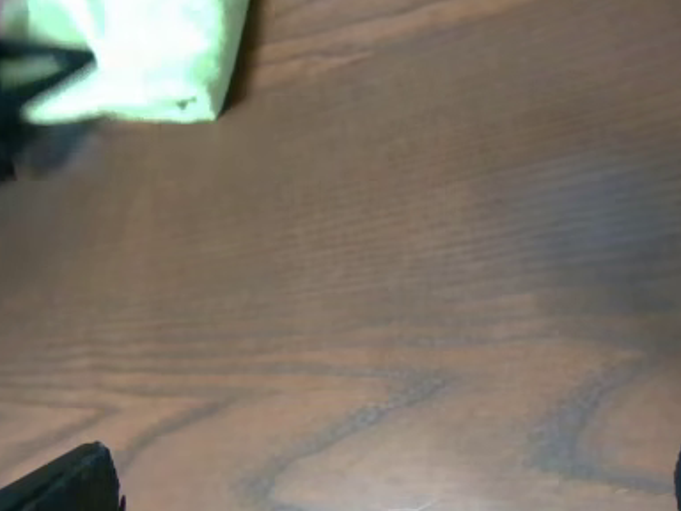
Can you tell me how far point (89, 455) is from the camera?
0.299 feet

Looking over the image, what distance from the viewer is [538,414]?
0.737 feet

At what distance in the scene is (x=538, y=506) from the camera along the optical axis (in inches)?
8.45

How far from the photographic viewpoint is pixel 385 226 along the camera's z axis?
0.282 meters

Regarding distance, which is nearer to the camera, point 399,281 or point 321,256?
point 399,281

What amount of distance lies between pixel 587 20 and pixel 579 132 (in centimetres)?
5.8

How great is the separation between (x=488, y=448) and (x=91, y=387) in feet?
0.761

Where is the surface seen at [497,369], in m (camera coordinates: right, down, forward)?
(0.066, 0.048, 0.237)

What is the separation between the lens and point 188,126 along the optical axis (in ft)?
1.209

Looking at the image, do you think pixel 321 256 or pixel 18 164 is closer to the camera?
pixel 321 256

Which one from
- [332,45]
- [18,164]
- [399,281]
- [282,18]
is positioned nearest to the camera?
[399,281]

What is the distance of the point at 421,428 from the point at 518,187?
11.6cm

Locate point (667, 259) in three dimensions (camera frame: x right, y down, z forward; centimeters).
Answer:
(13.0, 0.2, 21.9)

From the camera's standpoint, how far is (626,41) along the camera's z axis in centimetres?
25.3

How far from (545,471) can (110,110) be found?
1.051 feet

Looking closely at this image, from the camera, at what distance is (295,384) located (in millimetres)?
280

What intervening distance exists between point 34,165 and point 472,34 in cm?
32.2

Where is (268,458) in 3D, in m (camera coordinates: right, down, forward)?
(-0.034, 0.097, 0.274)

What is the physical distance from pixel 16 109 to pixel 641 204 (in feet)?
1.123

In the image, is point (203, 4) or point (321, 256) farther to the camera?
point (203, 4)

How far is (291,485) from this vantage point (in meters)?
0.265

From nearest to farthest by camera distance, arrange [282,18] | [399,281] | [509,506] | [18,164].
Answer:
[509,506]
[399,281]
[282,18]
[18,164]

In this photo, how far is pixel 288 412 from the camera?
27.7 cm
